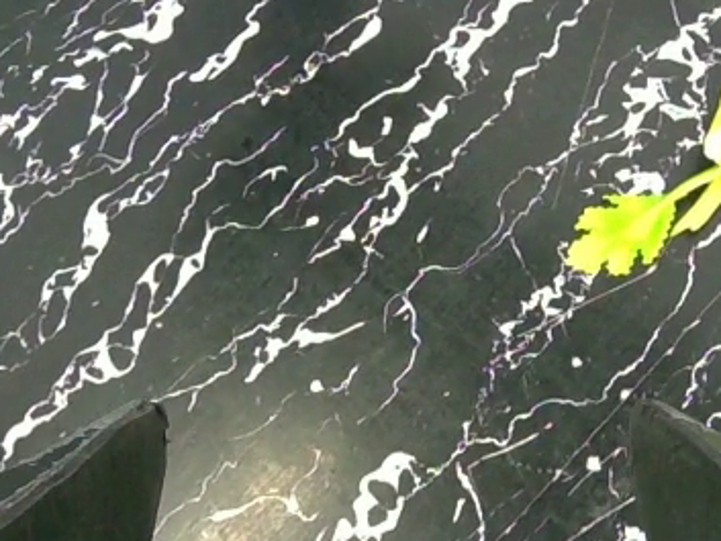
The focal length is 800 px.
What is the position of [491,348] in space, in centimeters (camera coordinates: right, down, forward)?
(6.3, 3.8, 38.4)

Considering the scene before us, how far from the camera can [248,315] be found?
0.41 m

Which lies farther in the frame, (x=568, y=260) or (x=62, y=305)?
(x=62, y=305)

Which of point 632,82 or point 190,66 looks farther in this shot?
point 190,66

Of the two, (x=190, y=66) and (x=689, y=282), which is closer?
(x=689, y=282)

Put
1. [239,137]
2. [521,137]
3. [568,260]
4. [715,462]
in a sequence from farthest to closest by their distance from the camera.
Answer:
1. [239,137]
2. [521,137]
3. [568,260]
4. [715,462]

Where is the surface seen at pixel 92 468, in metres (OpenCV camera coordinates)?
(-0.038, 0.028, 0.115)

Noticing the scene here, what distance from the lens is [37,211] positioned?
0.46 meters

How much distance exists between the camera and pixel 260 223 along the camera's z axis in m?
0.43

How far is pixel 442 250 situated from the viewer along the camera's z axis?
40.8 cm

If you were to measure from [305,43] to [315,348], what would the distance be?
0.611 feet

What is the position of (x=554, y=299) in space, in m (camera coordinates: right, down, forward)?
(0.095, 0.014, 0.388)

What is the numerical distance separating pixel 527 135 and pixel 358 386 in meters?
0.16

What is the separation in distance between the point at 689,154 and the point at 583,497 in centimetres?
18.5

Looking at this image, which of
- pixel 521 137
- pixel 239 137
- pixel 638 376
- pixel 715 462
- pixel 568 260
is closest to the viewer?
pixel 715 462

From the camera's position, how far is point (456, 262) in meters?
0.41

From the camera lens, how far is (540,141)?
42.3 cm

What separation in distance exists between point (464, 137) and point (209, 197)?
0.14 meters

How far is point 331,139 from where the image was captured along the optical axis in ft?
1.46

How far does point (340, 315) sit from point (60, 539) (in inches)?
11.89

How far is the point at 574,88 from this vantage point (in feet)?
1.42

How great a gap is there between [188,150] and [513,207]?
18.4 cm

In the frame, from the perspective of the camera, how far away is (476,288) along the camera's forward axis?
1.303 ft
